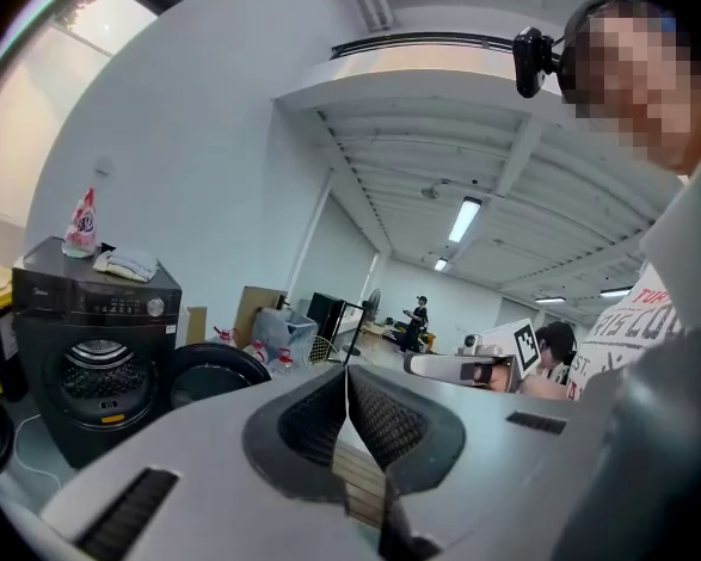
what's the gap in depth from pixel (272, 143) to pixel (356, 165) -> 0.93m
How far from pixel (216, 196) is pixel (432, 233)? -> 3.52m
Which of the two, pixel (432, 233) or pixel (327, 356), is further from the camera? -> pixel (432, 233)
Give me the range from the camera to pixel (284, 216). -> 1.76m
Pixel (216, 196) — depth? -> 1.06m
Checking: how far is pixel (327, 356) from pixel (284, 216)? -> 2.19m
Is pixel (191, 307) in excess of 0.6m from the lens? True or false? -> true
